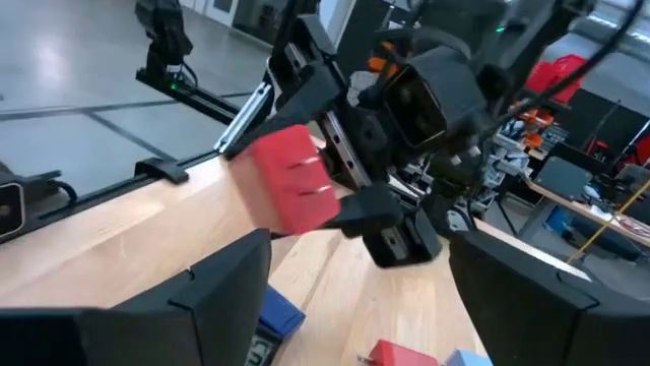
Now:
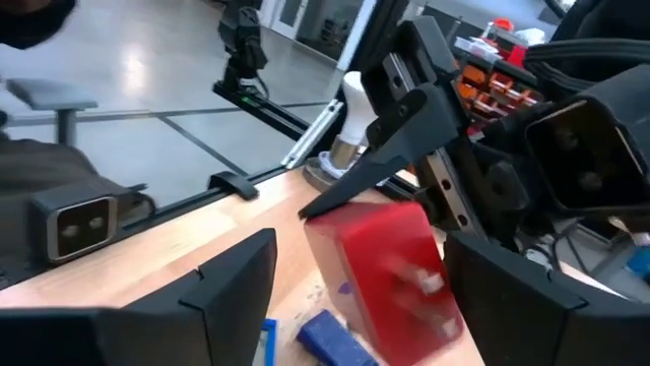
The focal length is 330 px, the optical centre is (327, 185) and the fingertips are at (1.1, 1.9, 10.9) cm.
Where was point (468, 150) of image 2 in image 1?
[350, 112]
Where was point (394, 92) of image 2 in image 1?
[295, 72]
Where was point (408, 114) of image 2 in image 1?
[302, 84]
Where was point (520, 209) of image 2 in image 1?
[383, 148]
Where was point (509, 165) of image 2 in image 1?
[373, 116]
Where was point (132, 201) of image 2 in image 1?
[45, 189]
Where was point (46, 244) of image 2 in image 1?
out of view
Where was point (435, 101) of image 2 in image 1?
[321, 74]
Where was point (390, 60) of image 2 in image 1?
[289, 48]
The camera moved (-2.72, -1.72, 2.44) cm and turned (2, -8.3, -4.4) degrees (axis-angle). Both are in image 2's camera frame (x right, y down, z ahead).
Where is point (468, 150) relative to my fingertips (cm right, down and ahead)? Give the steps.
Same point in image 1: (350, 112)
Lens distortion: small
Corrected for the turn = (350, 112) rotated by (-2, 8.3, 4.4) degrees = (404, 126)
Parallax in x = 404 - 468 = -64 px
Pixels from centre = 404 - 327 = 77 px
Depth = (focal length × move right - pixels from centre × move ahead) / parallax = (330 × (-2.72) - 77 × 2.44) / (-64) = (-897.6 - 187.88) / (-64) = -1085.48 / (-64) = 17.0 cm
Right of the camera = (x - centre x) × depth / focal length = (468 - 327) × 17.0 / 330 = 7.3 cm
Down from the camera = (y - centre y) × depth / focal length = (150 - 185) × 17.0 / 330 = -1.8 cm
From the fingertips = (right, down, depth) - fingertips = (7.3, -1.8, 17.0) - (1.1, 1.9, 10.9) = (6.2, -3.7, 6.1) cm
Would closing now pinch that exact spot? no
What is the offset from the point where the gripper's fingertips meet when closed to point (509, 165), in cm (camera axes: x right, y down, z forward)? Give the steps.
Same point in image 1: (373, 116)
Lens distortion: small
Corrected for the turn = (373, 116) rotated by (-2, 8.3, 4.4) degrees = (428, 132)
Parallax in x = 428 - 509 = -81 px
Pixels from centre = 428 - 327 = 101 px
Depth = (focal length × move right - pixels from centre × move ahead) / parallax = (330 × (-2.72) - 101 × 2.44) / (-81) = (-897.6 - 246.44) / (-81) = -1144.04 / (-81) = 14.1 cm
Right of the camera = (x - centre x) × depth / focal length = (509 - 327) × 14.1 / 330 = 7.8 cm
Down from the camera = (y - centre y) × depth / focal length = (165 - 185) × 14.1 / 330 = -0.9 cm
From the fingertips = (right, down, depth) - fingertips = (7.8, -0.9, 14.1) - (1.1, 1.9, 10.9) = (6.7, -2.8, 3.2) cm
Would closing now pinch that exact spot? no
